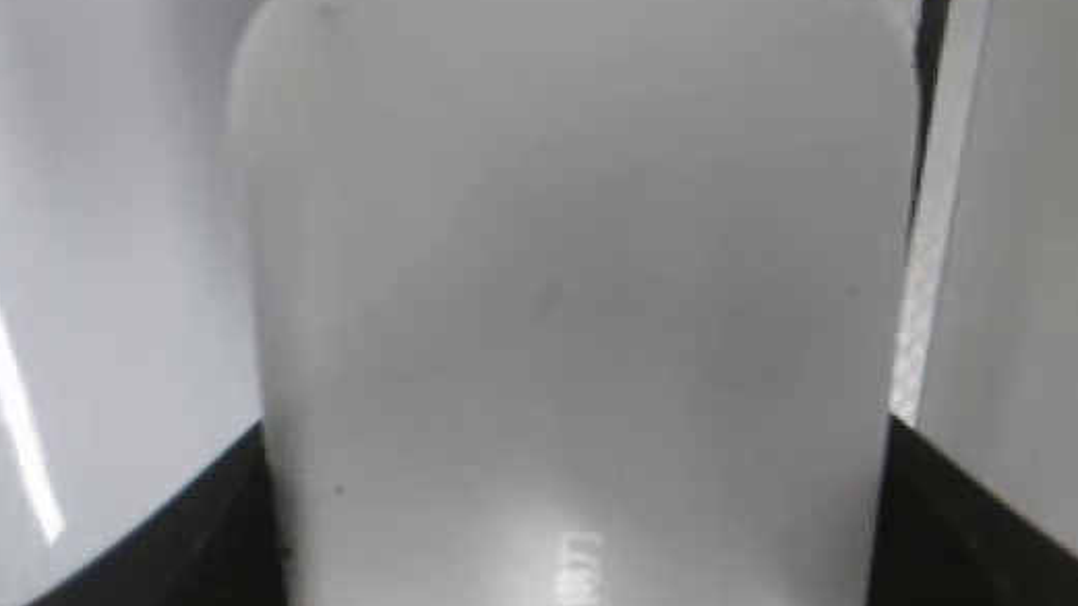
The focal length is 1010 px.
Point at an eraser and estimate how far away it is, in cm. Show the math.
Position in the image: (570, 280)
Edges: (261, 368), (888, 368)
Apparent size = 888 - 261 = 627 px
True size ≈ 6.0 cm
Distance = focal length * true size / apparent size = 1010 * 6.0 / 627 = 9.7 cm
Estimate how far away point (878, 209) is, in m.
0.092
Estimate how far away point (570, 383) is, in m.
0.097
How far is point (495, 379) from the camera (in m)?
0.096
